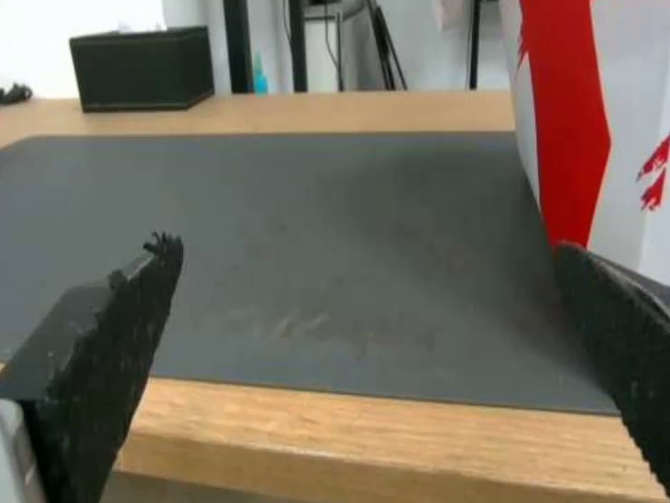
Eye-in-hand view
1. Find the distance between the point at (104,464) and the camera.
Along the camera's viewing axis, the point at (104,464) is 3.4in out.
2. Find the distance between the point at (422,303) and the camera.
Along the camera's viewing axis, the point at (422,303) is 11.0in out.
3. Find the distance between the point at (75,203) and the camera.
Along the camera's viewing axis, the point at (75,203) is 17.0in out.
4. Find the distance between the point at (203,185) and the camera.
Along the camera's viewing axis, the point at (203,185) is 17.9in out.
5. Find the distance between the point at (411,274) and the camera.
Along the camera's viewing axis, the point at (411,274) is 12.0in out.
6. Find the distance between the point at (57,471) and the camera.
Along the camera's viewing axis, the point at (57,471) is 3.0in out.
